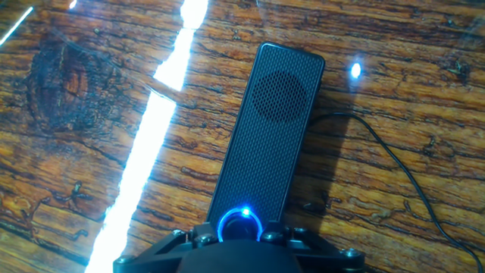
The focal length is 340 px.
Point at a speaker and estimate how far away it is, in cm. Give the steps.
Location: (286, 72)
Endpoints: (244, 216), (294, 49)
Size in pixels = sqrt((294 - 244)**2 + (216 - 49)**2) = 174 px
Actual size ~ 14.3 cm
Depth = focal length * actual size / size in pixels = 340 * 14.3 / 174 = 27.9 cm
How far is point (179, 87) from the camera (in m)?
0.365
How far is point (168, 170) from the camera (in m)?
0.353
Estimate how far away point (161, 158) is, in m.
0.356
